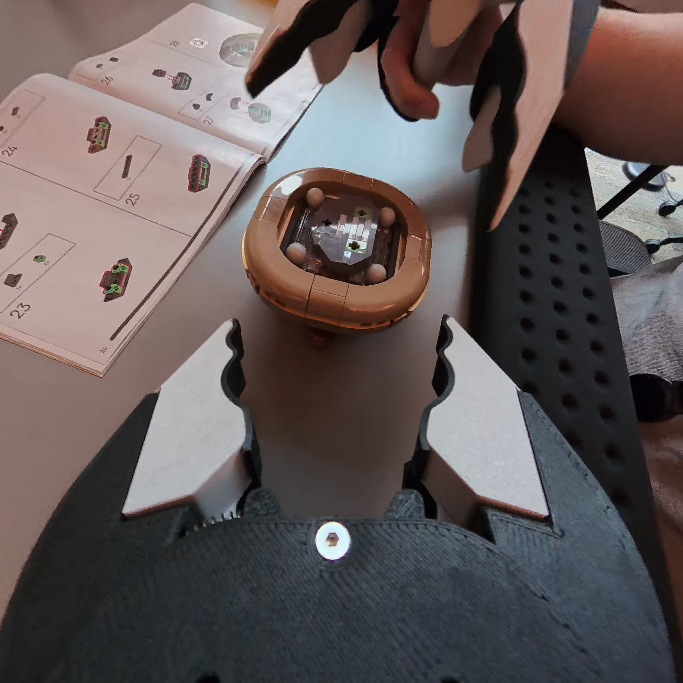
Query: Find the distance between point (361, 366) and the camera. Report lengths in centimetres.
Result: approx. 17.5 centimetres
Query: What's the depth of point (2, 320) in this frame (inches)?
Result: approx. 6.0 inches
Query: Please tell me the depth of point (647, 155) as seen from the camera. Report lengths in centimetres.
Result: approx. 26.5 centimetres
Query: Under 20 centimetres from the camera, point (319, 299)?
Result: yep
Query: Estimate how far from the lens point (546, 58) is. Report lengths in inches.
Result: approx. 4.9 inches
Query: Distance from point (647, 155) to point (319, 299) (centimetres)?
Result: approx. 35.8 centimetres
